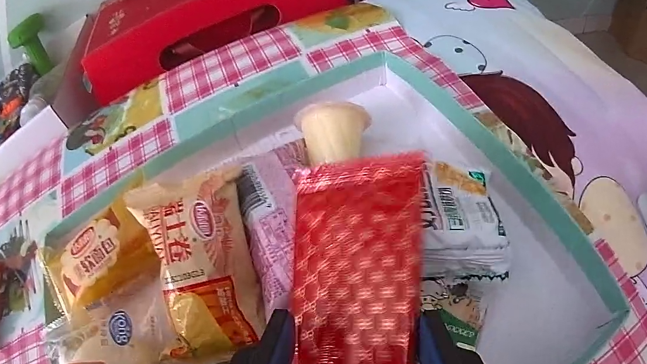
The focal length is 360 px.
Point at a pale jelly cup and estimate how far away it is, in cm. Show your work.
Location: (333, 127)
Edges: (303, 137), (369, 127)
Span in pixels = sqrt((369 - 303)**2 + (137 - 127)**2) = 67 px
Physical span ~ 3.9 cm
Distance = focal length * physical span / span in pixels = 360 * 3.9 / 67 = 21.0 cm
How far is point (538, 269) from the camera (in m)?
0.18
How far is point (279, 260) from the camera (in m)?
0.16
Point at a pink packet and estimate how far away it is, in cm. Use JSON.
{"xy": [268, 233], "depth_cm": 16.7}
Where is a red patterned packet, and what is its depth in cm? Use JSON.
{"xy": [357, 280], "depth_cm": 13.5}
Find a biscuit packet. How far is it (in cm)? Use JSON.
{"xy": [468, 221], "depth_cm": 15.1}
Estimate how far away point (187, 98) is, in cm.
27.2
